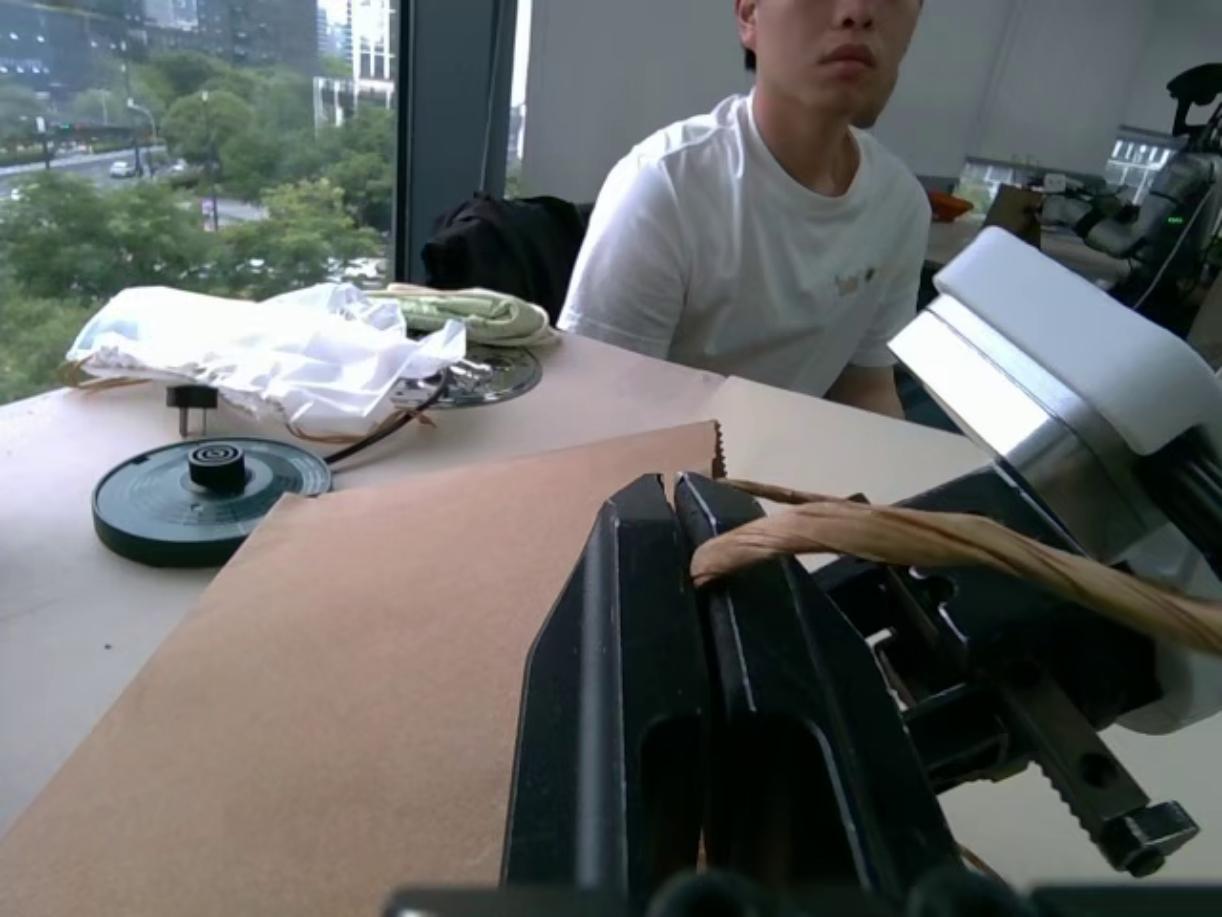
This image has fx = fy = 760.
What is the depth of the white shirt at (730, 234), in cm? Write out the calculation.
Real size: about 39.3 cm
Edge pixels: (601, 196), (917, 291)
Apparent size = sqrt((917 - 601)^2 + (291 - 196)^2) = 330 px
Depth = focal length * real size / apparent size = 760 * 39.3 / 330 = 90.5 cm
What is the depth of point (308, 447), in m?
0.470
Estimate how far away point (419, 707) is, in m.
0.155
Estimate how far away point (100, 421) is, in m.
0.474
